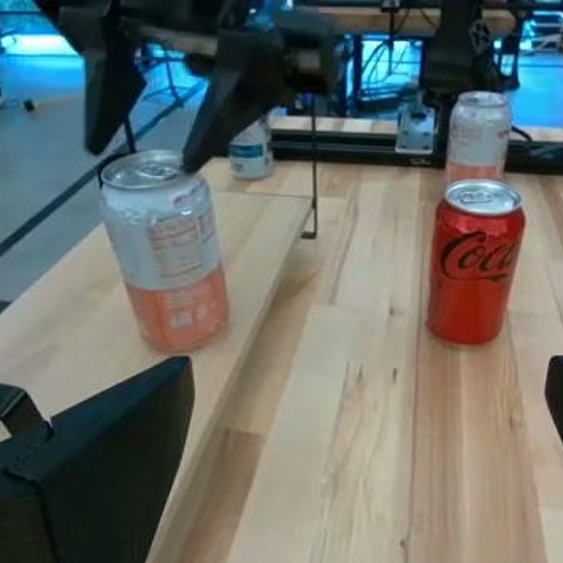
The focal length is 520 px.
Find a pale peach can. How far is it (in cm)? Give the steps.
Location: (164, 251)
Edge pixels: (117, 260), (218, 239)
Size in the image = sqrt((218 - 117)^2 + (260 - 239)^2) = 103 px
Actual size ≈ 6.3 cm
Depth = focal length * actual size / size in the image = 520 * 6.3 / 103 = 31.8 cm
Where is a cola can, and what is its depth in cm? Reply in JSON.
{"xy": [474, 260], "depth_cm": 36.3}
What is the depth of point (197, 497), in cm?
31.1
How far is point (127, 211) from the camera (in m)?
0.297
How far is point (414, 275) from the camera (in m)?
0.505
